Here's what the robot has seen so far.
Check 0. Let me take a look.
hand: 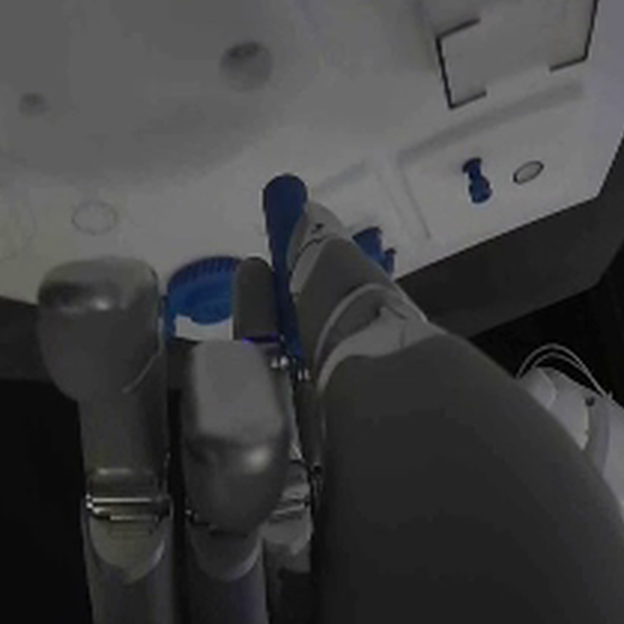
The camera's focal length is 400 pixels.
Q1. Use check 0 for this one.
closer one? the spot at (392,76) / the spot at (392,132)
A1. the spot at (392,76)

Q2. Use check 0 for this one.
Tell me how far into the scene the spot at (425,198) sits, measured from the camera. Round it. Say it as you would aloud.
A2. twenty-five centimetres

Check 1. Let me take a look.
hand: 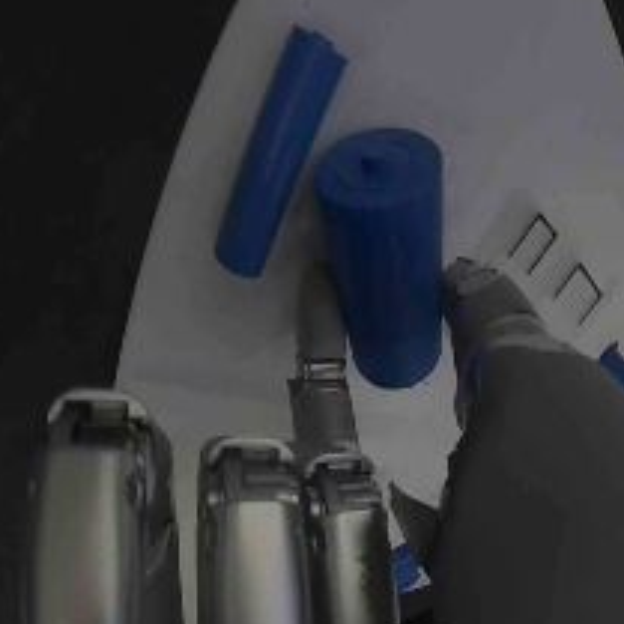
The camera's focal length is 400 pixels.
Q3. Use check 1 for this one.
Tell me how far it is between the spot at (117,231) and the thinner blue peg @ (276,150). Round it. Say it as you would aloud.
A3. five centimetres

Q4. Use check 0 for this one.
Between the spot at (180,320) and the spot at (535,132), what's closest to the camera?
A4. the spot at (535,132)

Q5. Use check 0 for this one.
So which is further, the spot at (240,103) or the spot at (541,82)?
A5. the spot at (541,82)

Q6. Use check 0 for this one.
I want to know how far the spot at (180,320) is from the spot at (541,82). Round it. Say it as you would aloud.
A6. twenty-eight centimetres

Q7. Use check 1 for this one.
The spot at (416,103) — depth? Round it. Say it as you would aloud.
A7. eleven centimetres

